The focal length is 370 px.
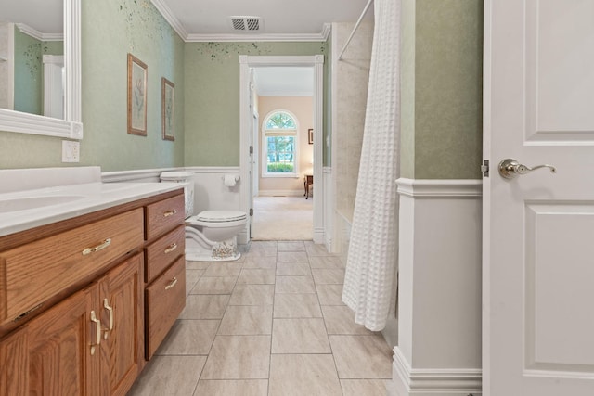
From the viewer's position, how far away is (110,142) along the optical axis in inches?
94.2

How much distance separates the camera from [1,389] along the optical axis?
0.71 meters

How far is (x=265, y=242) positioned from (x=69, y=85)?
2764mm

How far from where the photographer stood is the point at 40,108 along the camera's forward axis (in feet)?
5.44

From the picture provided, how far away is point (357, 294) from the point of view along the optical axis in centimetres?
183

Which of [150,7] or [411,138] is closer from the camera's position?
[411,138]

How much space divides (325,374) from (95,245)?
3.57 ft

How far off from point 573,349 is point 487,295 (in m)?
0.32

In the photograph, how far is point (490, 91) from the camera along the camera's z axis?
3.92 ft

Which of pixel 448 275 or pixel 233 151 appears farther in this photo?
pixel 233 151

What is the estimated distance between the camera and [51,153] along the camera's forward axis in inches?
69.1

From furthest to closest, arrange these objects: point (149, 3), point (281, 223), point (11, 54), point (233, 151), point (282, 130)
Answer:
1. point (282, 130)
2. point (281, 223)
3. point (233, 151)
4. point (149, 3)
5. point (11, 54)

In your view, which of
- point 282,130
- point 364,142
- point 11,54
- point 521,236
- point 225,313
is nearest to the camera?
point 521,236

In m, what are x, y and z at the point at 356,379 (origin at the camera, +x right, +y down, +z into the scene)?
(0.25, 0.77, 1.58)

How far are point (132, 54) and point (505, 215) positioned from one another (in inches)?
106

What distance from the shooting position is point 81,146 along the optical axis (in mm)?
2023

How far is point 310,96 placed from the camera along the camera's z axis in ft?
30.8

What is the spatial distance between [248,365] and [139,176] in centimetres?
181

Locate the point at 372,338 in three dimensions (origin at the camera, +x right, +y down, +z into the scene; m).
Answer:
(0.40, 0.74, 1.95)

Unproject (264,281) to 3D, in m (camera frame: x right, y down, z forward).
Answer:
(-0.26, 0.65, 2.90)

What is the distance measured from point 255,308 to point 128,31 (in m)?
2.14

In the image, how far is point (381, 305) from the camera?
1695 millimetres

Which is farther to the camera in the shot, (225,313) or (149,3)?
(149,3)
